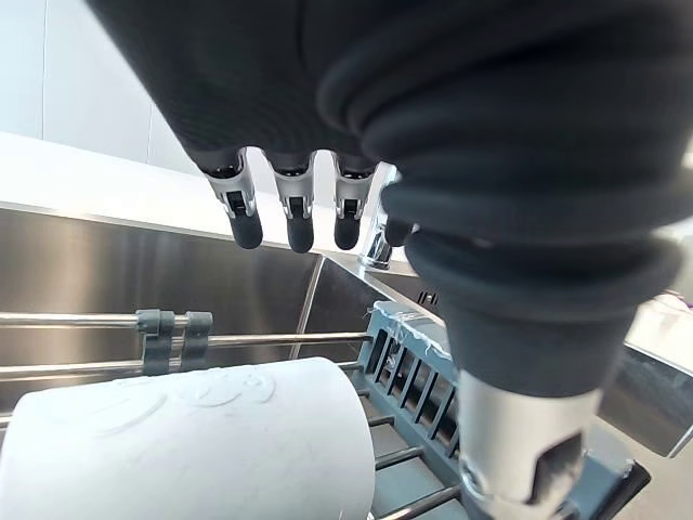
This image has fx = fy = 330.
[request] What's the camera depth reading for the white cup at 195,439? Roughly is fine.
[reply] About 9 centimetres from the camera.
[request] Tell me how much more distant the surface at 336,310 is than the surface at 592,389. Roughly is fine.
[reply] My estimate is 39 centimetres.
[request] Could you estimate how far the surface at 231,469 is from the camera? Roughly is fine.
[reply] Maybe 9 centimetres.
[request] What's the distance from my viewpoint to the surface at 589,116? Roughly is fine.
[reply] It's 4 centimetres away.
